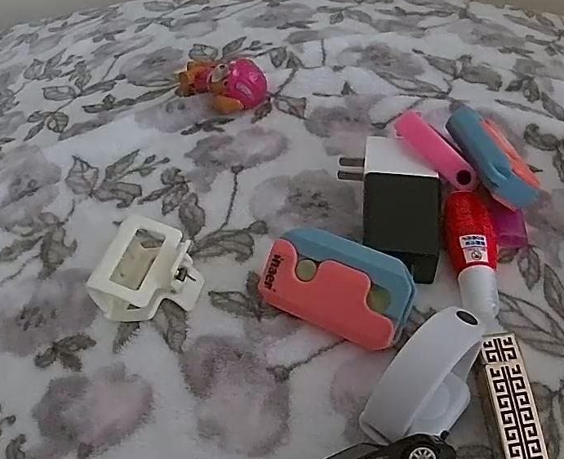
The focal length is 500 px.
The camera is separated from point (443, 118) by 33.8 cm.
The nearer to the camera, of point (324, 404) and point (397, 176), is point (324, 404).
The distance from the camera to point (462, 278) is 23.7 cm.
